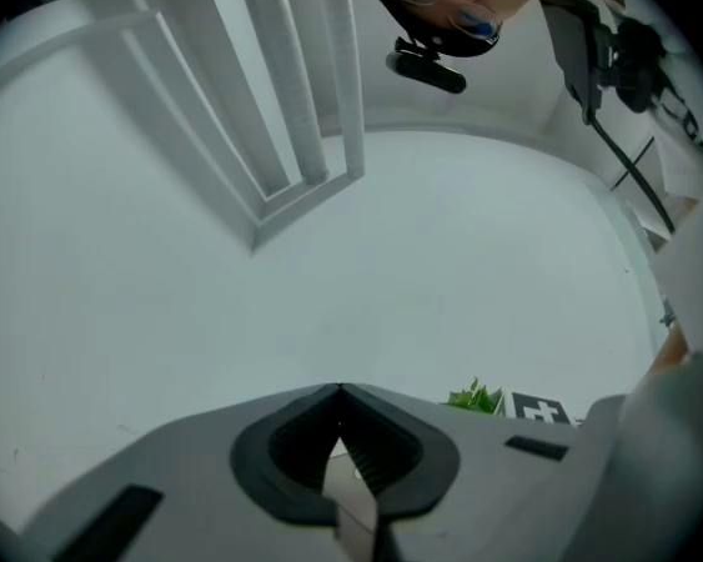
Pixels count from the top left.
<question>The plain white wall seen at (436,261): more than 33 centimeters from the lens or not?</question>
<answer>yes</answer>
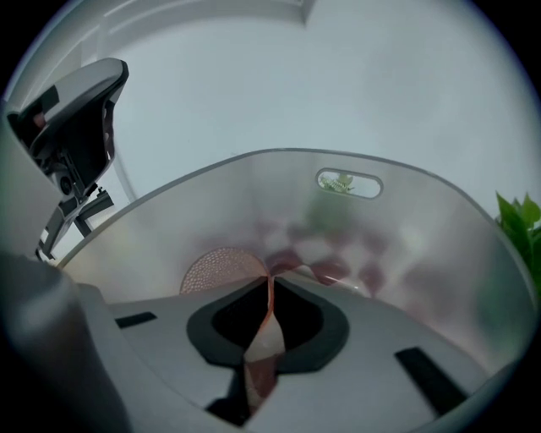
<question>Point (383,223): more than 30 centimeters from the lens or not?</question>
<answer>no</answer>
